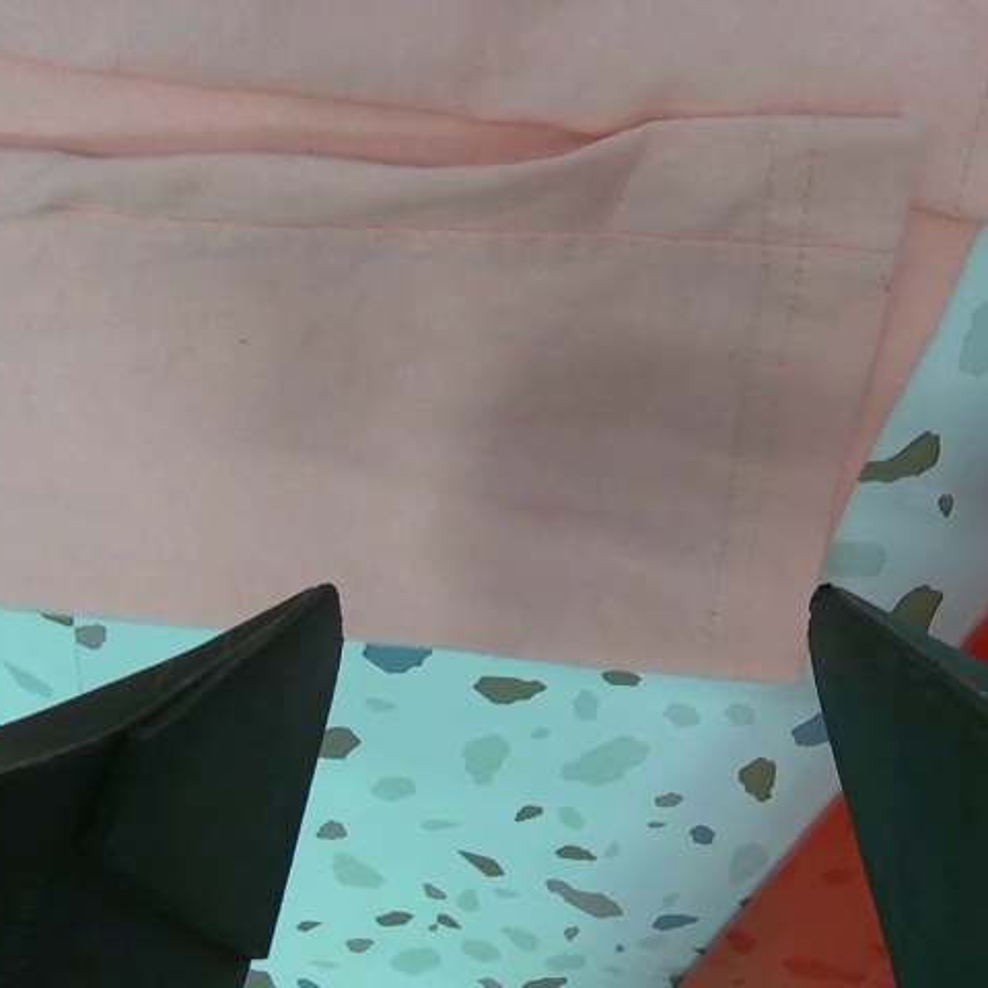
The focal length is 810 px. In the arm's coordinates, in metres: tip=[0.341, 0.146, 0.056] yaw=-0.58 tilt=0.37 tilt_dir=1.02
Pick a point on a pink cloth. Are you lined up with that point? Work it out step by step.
Pink cloth: pixel (346, 293)
Spot straight below the gripper: (577, 490)
Offset right in the image ≈ -0.047 m
Offset up in the image ≈ 0.047 m
Image right, in the arm's axes = (cos(yaw), sin(yaw)) = (cos(-0.58), sin(-0.58)) = (0.836, -0.548)
Image up, in the arm's axes = (-sin(yaw), cos(yaw)) = (0.548, 0.836)
Move = offset right × image right + offset up × image up = -0.047 × (0.836, -0.548) + 0.047 × (0.548, 0.836) = (-0.014, 0.065) m
Goal = tip + move = (0.341, 0.146) + (-0.014, 0.065) = (0.327, 0.211) m
Length of the move = √((-0.014)² + 0.065²) = 0.066 m
Lined up (within 0.02 m)? 0.066 ≥ 0.02, so no
